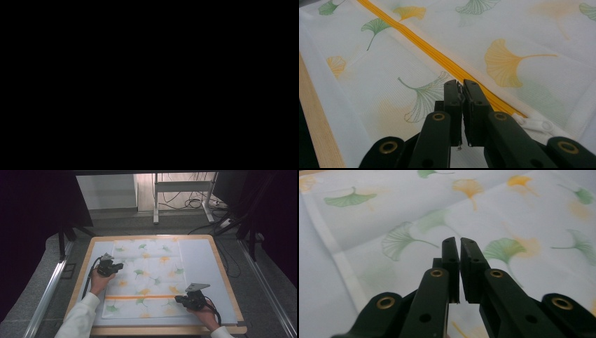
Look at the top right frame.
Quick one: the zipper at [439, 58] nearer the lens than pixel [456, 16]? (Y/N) Y.
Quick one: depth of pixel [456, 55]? It's 6.0 inches away.
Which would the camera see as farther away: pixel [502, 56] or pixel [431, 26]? Pixel [431, 26], I'd say.
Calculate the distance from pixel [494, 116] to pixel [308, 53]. Just about 10.3 inches.
